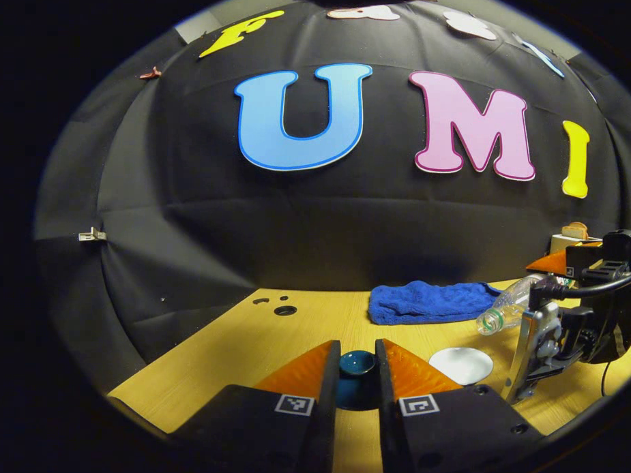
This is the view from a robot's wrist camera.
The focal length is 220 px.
Measure the straight-line distance from the dark blue teacup lid at (356, 365) to the blue towel at (429, 302).
(A) 79 cm (B) 39 cm (C) 9 cm (D) 19 cm
(B) 39 cm
Camera-to-blue towel at (429, 302) range?
(A) 19 cm (B) 41 cm
(B) 41 cm
how far away is the desk at (244, 347) from the camera in this shot
(A) 32 cm (B) 49 cm
(A) 32 cm
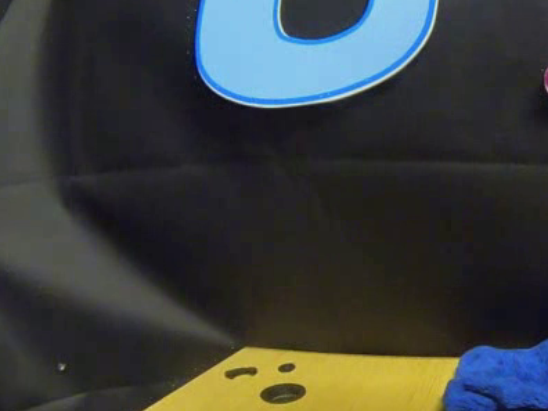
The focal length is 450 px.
Measure the straight-line distance from the spot at (199, 273) to the spot at (388, 330).
(A) 4 cm (B) 15 cm (C) 27 cm (D) 8 cm
(C) 27 cm
Camera-to-spot at (414, 21) range?
(A) 57 cm (B) 39 cm
(B) 39 cm
how far away is the spot at (152, 256) from the camera in this shot
(A) 33 cm (B) 63 cm
(B) 63 cm
